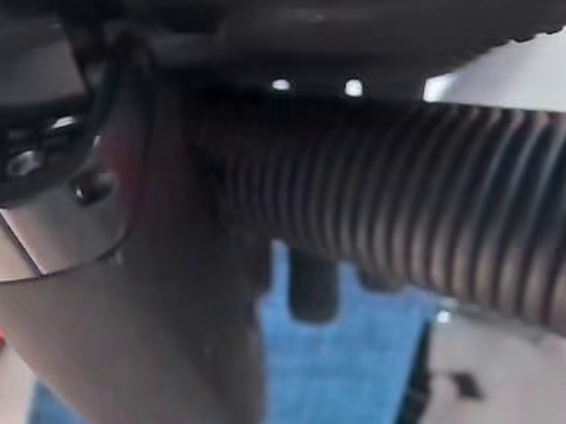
What's the camera's distance to the surface at (515, 24)? The surface at (515, 24) appears at a camera distance of 56 mm.
What distance separates the surface at (258, 64) from the camera? The range from the camera to the surface at (258, 64) is 67 mm.
Does the surface at (373, 13) appear deeper in the image than the surface at (454, 367)? No
What distance separates the surface at (114, 360) from the camera? The estimated depth of the surface at (114, 360) from the camera is 69 mm.
is the surface at (236, 187) further away than 140 mm from cam No
Measure the surface at (236, 187) to the surface at (258, 64), straight line. The straight-line distance between the surface at (236, 187) and the surface at (258, 64) is 18 mm.
